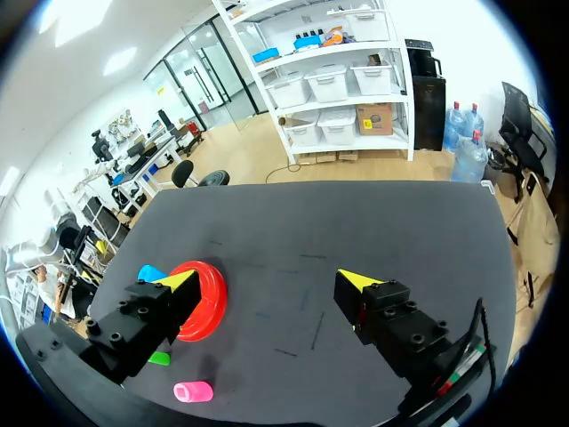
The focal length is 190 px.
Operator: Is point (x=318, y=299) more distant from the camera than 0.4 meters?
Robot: No
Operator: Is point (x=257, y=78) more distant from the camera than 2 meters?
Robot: No
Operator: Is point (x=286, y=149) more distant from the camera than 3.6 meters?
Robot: No
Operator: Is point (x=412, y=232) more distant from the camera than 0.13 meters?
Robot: Yes
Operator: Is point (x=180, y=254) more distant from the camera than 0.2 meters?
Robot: Yes
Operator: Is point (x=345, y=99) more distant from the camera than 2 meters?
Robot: No
